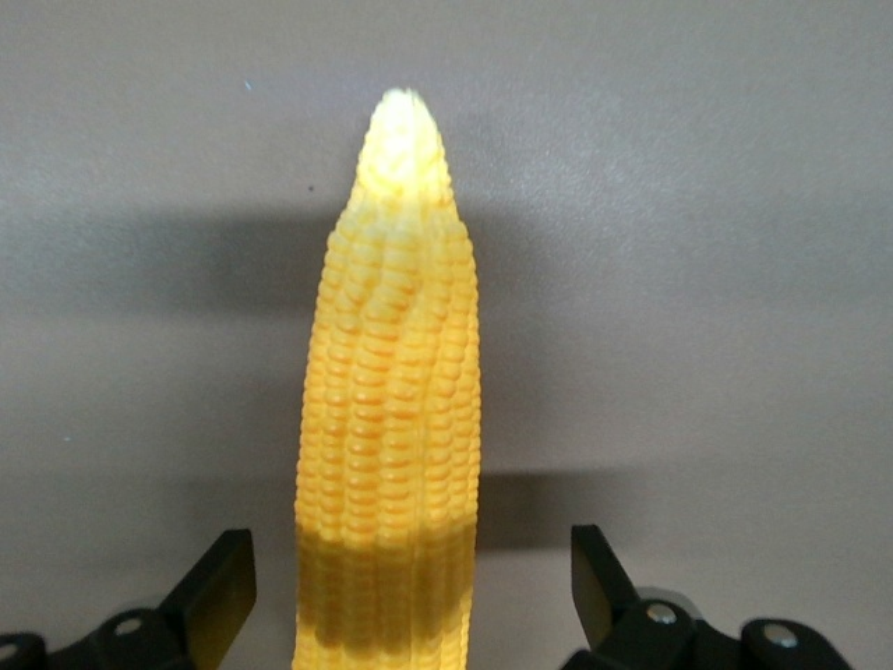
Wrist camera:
the corn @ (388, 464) z-depth:
130 millimetres.
the corn alignment move from the tool axis:
Left 4 millimetres; up 33 millimetres.
